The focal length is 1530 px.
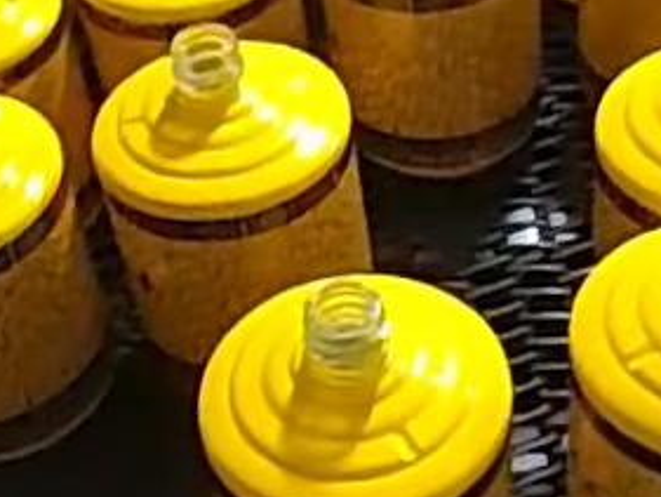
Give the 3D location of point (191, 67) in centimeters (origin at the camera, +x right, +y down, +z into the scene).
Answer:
(-5.2, -6.8, 57.2)

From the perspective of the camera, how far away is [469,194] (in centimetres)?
73.7

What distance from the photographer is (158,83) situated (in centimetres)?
58.3

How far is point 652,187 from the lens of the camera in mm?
537

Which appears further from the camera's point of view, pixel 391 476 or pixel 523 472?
pixel 523 472

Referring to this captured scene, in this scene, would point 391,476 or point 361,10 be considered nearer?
point 391,476

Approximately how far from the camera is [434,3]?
0.656 metres

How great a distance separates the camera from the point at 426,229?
74.7cm

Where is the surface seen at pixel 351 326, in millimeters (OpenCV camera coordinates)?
(7, 24, 473)

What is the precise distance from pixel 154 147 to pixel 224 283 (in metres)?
0.058

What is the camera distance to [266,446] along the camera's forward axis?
46.9cm

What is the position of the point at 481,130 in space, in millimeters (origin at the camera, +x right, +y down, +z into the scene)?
(70, -54, 703)

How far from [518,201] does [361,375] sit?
0.283m

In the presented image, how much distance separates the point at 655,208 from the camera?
1.756ft

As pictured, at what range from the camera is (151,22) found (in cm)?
64.5

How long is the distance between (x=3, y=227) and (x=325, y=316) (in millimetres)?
145

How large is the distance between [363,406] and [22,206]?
181 mm

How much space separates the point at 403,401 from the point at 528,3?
0.835ft

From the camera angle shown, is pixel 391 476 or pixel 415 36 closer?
pixel 391 476

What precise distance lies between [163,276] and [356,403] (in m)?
0.142

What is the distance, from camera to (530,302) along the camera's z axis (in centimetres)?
70.0
